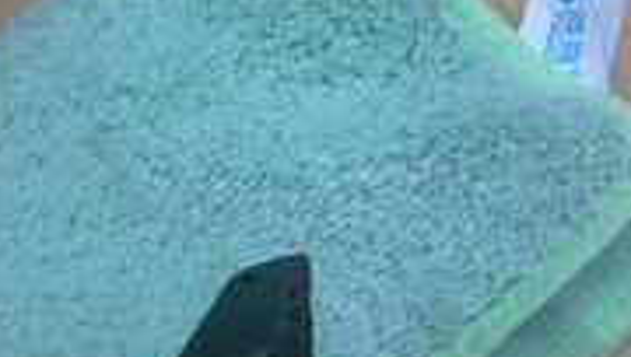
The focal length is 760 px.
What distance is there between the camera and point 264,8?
5.98 inches

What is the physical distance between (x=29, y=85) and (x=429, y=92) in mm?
77

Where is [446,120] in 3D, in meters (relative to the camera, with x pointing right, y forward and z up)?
(0.023, 0.134, 0.010)

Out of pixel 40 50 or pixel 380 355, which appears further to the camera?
pixel 40 50

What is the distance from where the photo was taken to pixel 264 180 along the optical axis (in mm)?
138

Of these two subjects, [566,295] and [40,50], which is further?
[40,50]

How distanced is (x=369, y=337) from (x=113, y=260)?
0.049m

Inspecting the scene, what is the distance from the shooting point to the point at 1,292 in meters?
0.142

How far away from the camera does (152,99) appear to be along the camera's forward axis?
0.149 meters

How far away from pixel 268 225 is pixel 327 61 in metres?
0.035

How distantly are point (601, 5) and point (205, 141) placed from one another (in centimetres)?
8.0

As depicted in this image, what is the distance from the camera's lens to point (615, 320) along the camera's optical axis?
122 mm

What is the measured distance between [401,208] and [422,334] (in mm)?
24

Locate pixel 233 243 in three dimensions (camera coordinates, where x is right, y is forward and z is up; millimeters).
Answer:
(-14, 134, -11)

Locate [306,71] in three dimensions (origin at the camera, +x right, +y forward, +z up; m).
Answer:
(-0.001, 0.148, 0.020)

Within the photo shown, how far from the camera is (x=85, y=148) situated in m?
0.151

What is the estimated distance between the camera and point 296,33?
0.150m

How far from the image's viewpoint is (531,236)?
4.81 inches

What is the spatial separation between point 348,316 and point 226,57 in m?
0.056

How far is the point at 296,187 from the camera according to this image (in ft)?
0.448
